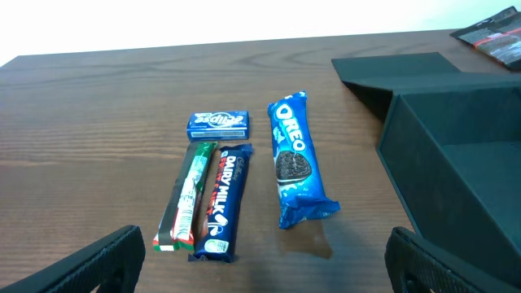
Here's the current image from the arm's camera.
Q1. What planar nudge makes the fingers point straight at the dark blue wrapper at (x=216, y=244)?
A1. left 3.9cm / down 10.1cm

Q2. Would the dark blue wrapper at (x=216, y=244) remain out ahead of the end effector after it moves 17cm forward? Return a boolean.
A2. false

Q3. Hey, is the Oreo packet at (x=306, y=204) within 20cm of your fingertips right now? Return a boolean.
A3. true

